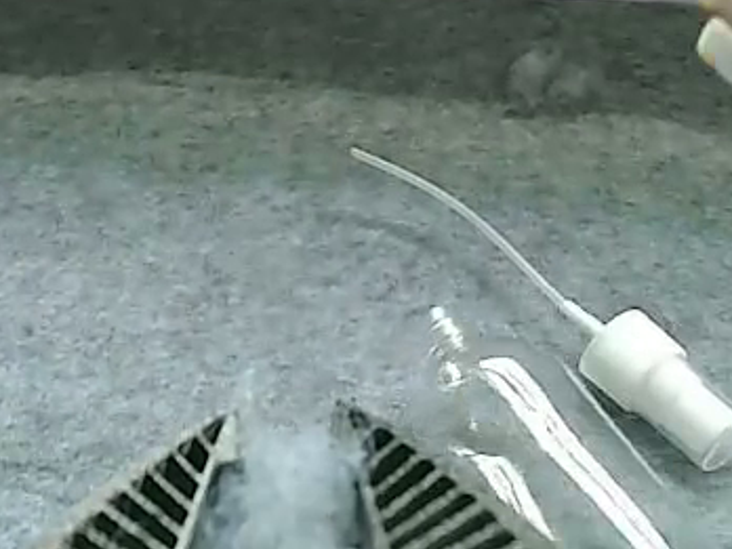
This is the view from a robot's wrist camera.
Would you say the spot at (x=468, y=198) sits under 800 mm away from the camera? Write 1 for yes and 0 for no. 1
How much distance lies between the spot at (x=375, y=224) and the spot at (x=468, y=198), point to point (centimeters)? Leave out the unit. 3.4
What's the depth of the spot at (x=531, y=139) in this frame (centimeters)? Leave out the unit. 35.6
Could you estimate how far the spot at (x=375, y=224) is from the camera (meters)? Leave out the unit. 0.320
